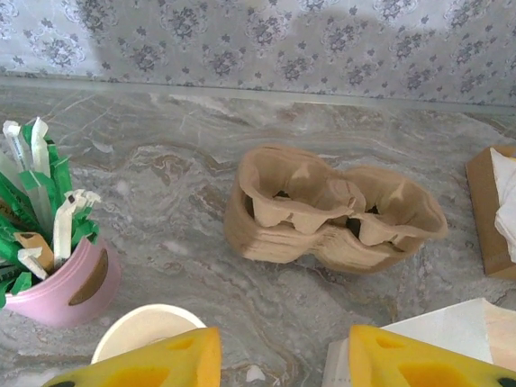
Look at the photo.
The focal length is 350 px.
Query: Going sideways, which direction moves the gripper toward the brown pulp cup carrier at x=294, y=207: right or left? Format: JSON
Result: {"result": "right"}
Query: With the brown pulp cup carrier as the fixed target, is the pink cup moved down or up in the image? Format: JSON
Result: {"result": "up"}
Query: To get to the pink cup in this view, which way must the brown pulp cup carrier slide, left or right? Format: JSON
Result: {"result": "left"}
